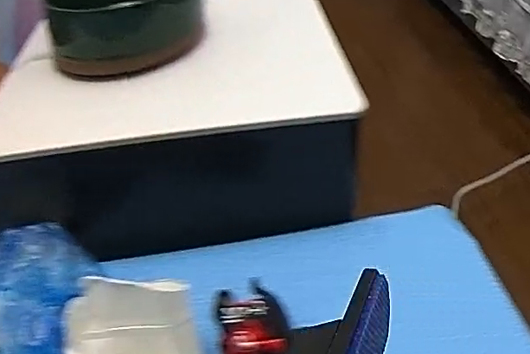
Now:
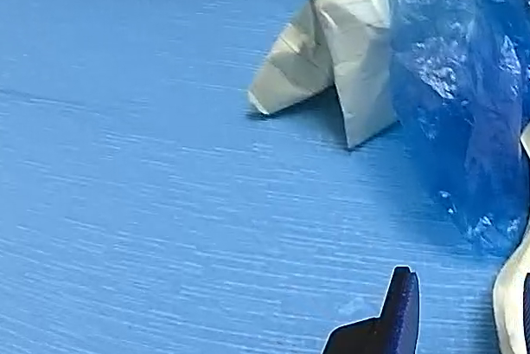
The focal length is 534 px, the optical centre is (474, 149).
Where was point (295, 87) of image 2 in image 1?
out of view
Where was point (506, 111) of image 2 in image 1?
[42, 345]
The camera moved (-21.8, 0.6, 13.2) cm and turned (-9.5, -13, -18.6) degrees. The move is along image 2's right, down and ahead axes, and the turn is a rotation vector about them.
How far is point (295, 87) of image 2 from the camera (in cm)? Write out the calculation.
Match in image 1: out of view, so can't triangulate
Estimated depth ~ 16.2 cm
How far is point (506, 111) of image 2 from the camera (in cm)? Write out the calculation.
Match in image 1: (42, 345)
Lens distortion: too large to triangulate
Estimated depth ~ 14.5 cm
